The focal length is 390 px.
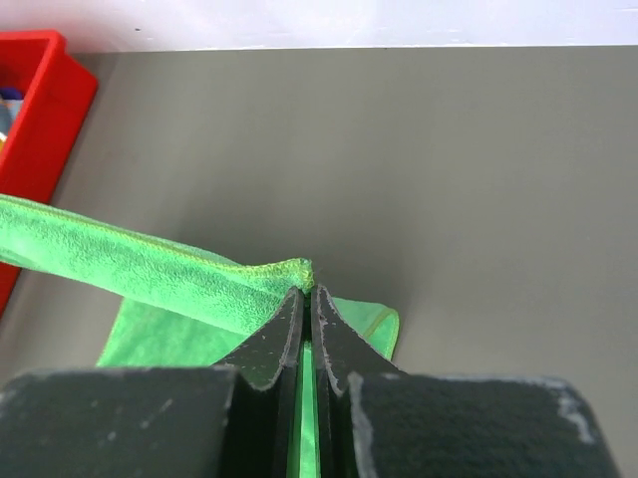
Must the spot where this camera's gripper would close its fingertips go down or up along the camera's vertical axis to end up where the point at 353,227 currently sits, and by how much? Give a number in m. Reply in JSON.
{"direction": "up", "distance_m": 0.034}

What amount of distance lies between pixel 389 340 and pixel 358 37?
300 millimetres

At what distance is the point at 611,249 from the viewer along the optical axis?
0.284m

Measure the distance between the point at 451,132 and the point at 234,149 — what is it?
224mm

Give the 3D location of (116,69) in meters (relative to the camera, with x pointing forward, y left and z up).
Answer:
(0.532, 0.279, 0.239)

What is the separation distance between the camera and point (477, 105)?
34.9 cm

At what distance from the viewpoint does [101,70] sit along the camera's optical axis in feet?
1.778

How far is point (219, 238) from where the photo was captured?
15.75 inches

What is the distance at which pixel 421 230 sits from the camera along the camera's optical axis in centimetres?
33.5

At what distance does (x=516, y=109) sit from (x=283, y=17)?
0.803ft

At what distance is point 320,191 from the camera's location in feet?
1.235

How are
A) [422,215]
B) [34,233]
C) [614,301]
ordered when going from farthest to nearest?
[422,215] → [614,301] → [34,233]

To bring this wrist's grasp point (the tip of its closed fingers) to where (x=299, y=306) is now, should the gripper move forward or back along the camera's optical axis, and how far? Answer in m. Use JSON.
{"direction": "back", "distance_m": 0.029}

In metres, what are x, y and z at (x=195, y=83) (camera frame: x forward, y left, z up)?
(0.473, 0.150, 0.194)

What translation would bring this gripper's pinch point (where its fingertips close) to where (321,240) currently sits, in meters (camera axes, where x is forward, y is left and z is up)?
(0.213, -0.006, 0.022)

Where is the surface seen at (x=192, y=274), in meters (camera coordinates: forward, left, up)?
(0.183, 0.059, -0.015)

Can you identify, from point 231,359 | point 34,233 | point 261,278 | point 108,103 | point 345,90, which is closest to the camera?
point 231,359

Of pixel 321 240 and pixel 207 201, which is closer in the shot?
pixel 321 240

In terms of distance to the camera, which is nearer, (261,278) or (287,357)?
(287,357)

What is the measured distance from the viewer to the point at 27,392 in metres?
0.033

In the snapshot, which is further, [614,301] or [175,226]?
[175,226]

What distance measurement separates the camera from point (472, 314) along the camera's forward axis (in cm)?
30.4

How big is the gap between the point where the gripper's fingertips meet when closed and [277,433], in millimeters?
96

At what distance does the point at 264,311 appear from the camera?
161mm

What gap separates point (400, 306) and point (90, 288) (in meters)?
0.346

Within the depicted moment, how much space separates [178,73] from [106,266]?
0.370 metres

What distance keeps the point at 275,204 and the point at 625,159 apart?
0.969 feet
